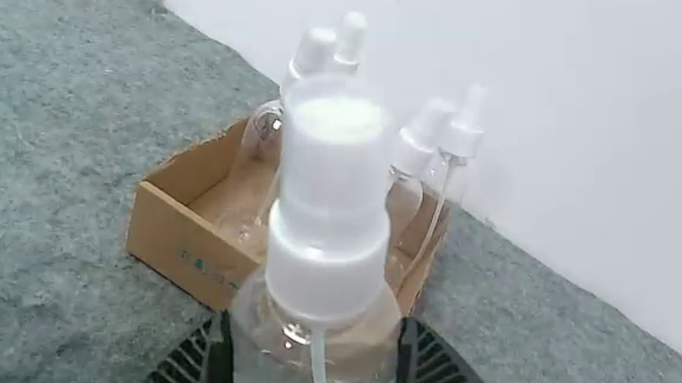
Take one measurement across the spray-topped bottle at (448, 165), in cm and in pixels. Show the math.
Real size ≈ 12.1 cm
Edges: (417, 261), (475, 84)
Apparent size = √((475 - 417)² + (261 - 84)²) = 186 px
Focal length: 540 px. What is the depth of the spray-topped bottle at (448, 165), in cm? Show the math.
Distance from the camera = focal length × real size / apparent size = 540 × 12.1 / 186 = 35.1 cm
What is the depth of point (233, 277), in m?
0.28
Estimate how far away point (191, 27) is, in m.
0.56
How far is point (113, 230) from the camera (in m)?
0.32
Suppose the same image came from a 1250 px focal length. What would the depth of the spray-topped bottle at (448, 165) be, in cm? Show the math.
Distance from the camera = focal length × real size / apparent size = 1250 × 12.1 / 186 = 81.3 cm
